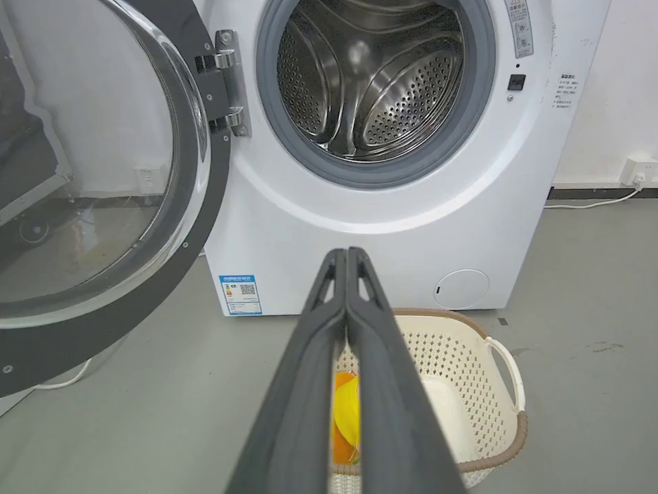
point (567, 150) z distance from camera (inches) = 40.3
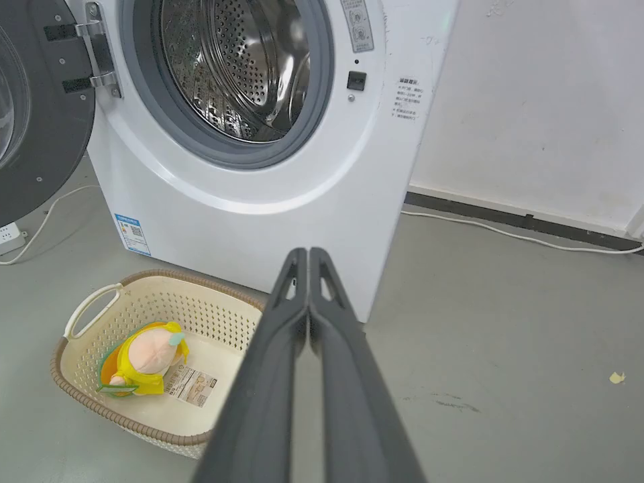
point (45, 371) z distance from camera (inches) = 22.1
